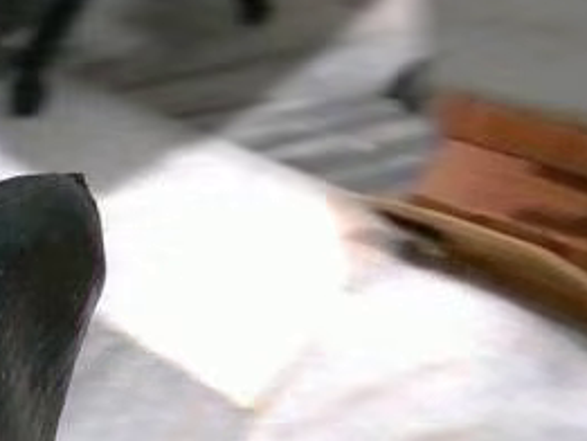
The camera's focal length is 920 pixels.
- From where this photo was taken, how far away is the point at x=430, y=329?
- 0.911m
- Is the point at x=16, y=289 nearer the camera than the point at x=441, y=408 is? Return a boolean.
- true
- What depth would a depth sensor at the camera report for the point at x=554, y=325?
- 0.887m
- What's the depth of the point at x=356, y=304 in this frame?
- 0.952m
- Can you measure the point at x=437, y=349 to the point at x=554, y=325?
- 0.117m
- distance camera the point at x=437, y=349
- 0.896m
